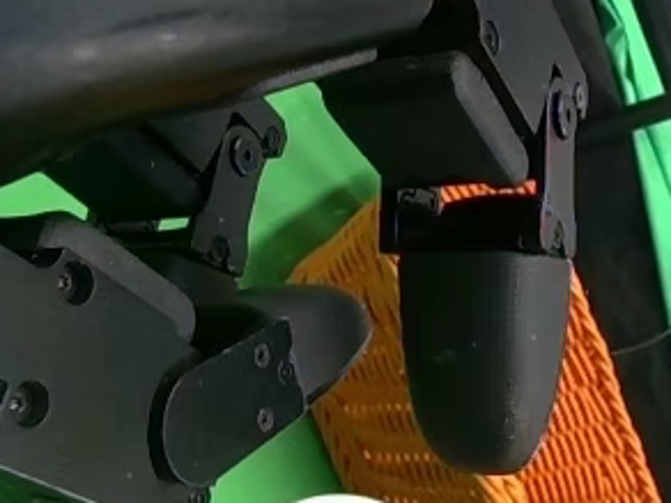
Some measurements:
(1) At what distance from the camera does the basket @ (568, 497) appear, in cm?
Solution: approx. 49.4 centimetres
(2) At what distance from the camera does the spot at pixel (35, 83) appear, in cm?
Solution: approx. 7.0 centimetres
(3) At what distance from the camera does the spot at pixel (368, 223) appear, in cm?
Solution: approx. 33.6 centimetres
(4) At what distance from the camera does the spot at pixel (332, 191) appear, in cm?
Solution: approx. 44.8 centimetres
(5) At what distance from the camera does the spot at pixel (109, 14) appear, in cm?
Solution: approx. 7.3 centimetres
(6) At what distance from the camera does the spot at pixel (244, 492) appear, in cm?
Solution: approx. 33.1 centimetres
